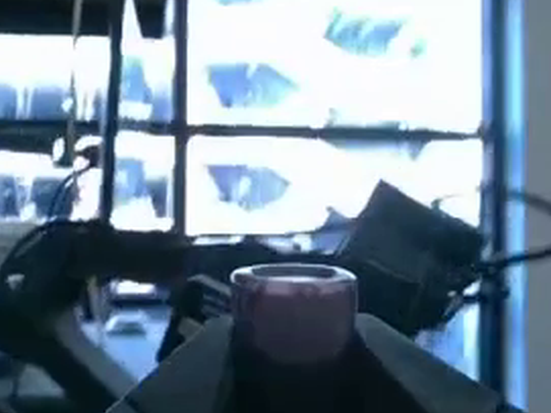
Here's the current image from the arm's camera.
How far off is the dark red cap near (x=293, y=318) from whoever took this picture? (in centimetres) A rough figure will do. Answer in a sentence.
The range from the camera to the dark red cap near (x=293, y=318) is 10 centimetres.
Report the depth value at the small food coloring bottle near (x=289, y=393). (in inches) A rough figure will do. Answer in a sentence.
The distance between the lens and the small food coloring bottle near (x=289, y=393) is 4 inches.
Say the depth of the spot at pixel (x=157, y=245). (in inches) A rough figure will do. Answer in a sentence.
Along the camera's viewing axis, the spot at pixel (x=157, y=245) is 20 inches out.
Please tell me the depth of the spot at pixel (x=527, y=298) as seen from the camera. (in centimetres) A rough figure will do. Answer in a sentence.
The depth of the spot at pixel (x=527, y=298) is 282 centimetres.
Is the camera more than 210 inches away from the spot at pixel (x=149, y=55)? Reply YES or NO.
NO
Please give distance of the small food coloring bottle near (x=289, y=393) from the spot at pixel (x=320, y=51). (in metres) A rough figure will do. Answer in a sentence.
Going straight from the small food coloring bottle near (x=289, y=393) to the spot at pixel (x=320, y=51) covers 2.94 metres.
